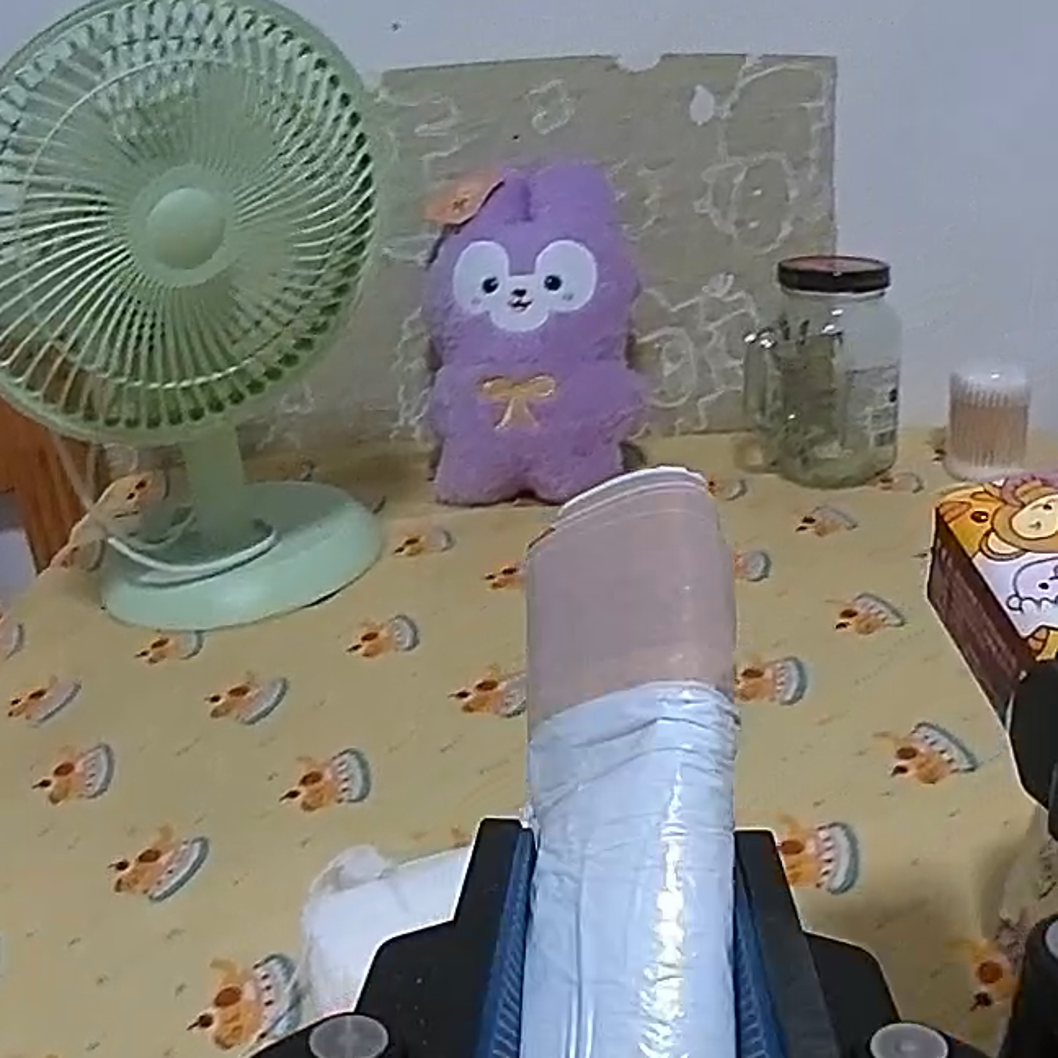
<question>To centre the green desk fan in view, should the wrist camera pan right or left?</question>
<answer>Left</answer>
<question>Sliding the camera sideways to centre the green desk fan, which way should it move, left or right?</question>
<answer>Left</answer>
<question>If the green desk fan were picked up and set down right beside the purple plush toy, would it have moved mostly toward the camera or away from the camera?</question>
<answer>Away from the camera</answer>
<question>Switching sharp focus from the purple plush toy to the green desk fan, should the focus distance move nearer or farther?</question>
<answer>Nearer</answer>
